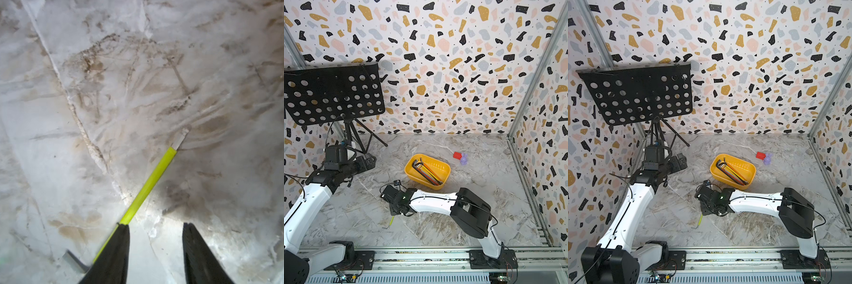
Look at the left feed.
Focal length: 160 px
Q1. From the fingertips, how far forward (along the gripper axis) is the hex key at (149, 182)?
A1. Estimated 4.4 cm.

Q2. Is the closest approach of the TCP's axis to the hex key at (149, 182) within 2 cm? Answer yes or no.
A2. yes

